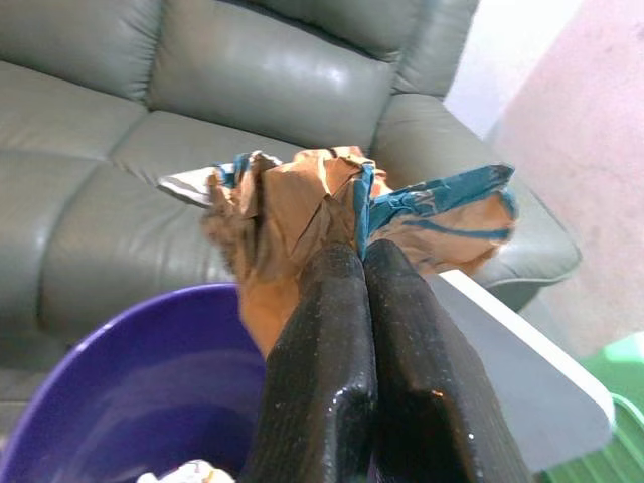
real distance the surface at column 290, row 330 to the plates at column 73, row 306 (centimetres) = not found
pixel of the trash wrapper = column 333, row 215
farther target (the surface at column 254, row 212, the surface at column 147, row 243) = surface at column 147, row 243
the surface at column 635, row 107 depth (from camera) (centimetres) = 95.1
